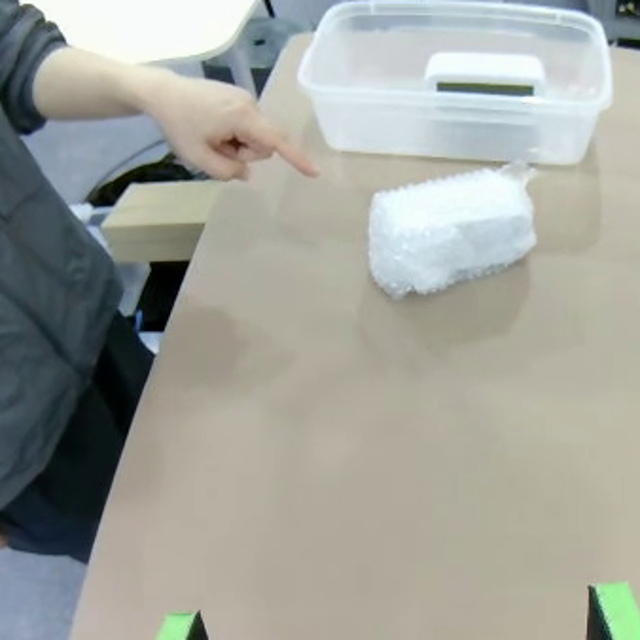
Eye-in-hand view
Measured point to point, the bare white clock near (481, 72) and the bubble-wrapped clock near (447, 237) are 263 millimetres apart.
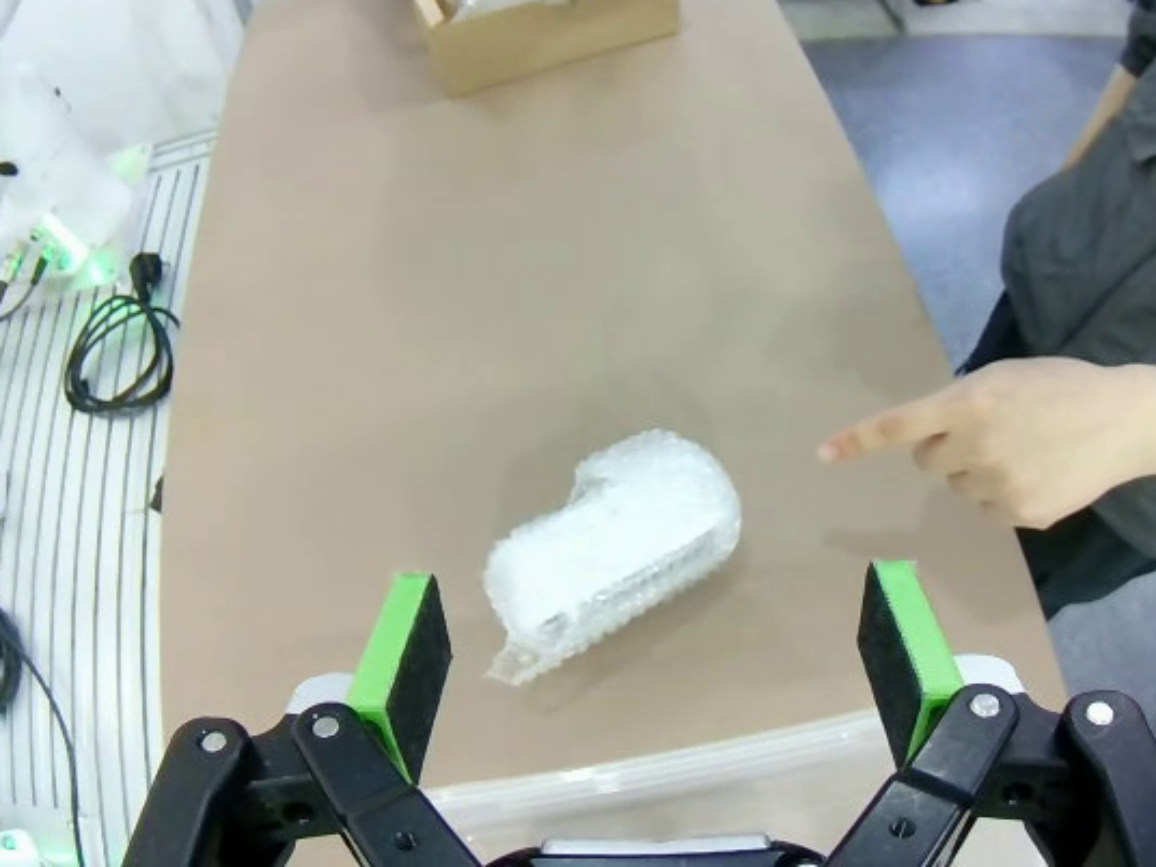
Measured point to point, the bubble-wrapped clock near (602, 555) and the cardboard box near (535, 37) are 501 millimetres apart.
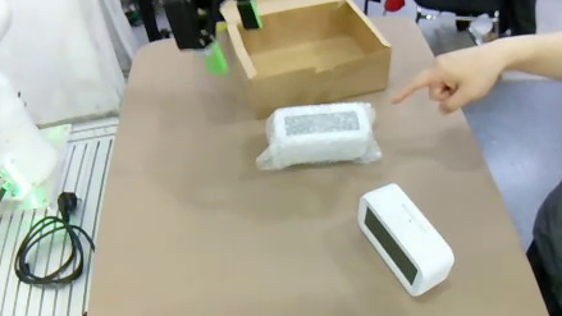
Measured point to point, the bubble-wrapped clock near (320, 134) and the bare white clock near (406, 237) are 211 millimetres apart.
